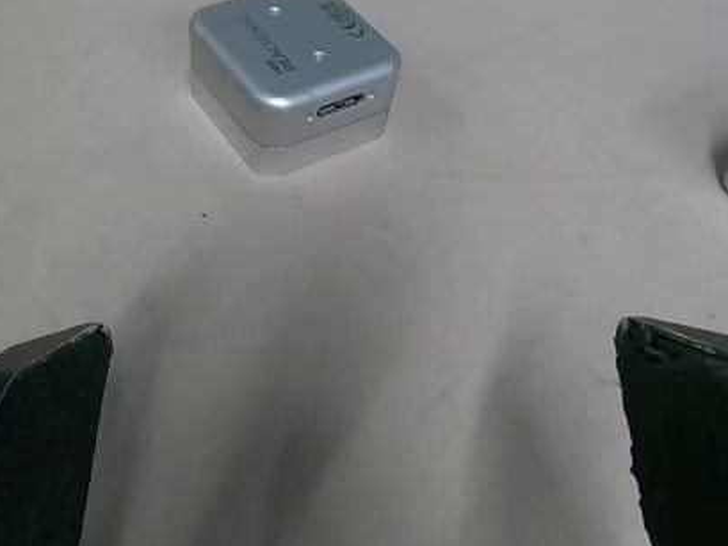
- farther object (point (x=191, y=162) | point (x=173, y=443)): Point (x=191, y=162).
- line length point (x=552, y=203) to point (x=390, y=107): 5.0 centimeters.
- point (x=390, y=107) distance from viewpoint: 19.3 centimeters.
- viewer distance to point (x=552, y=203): 18.1 centimeters.
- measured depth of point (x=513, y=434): 13.6 centimeters.
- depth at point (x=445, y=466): 13.0 centimeters.
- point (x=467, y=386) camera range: 14.2 centimeters.
